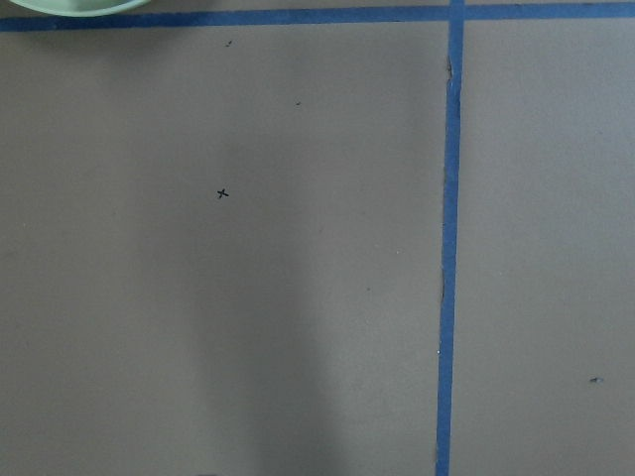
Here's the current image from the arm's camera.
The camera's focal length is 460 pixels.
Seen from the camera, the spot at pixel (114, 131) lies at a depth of 34 centimeters.
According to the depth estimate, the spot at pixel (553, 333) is 34 centimeters from the camera.
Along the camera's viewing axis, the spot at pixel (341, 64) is 33 centimeters out.
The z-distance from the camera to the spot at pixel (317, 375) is 35 centimeters.
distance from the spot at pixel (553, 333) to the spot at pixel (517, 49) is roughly 21 centimeters
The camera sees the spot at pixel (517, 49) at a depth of 32 centimeters.
